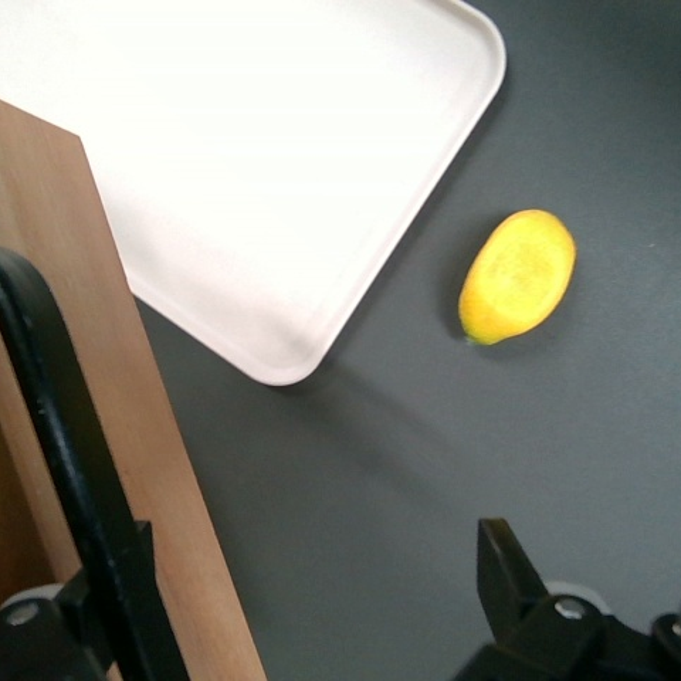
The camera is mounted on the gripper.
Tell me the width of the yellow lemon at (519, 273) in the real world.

About 5.4 centimetres.

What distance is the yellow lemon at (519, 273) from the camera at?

I'd say 31.1 centimetres.

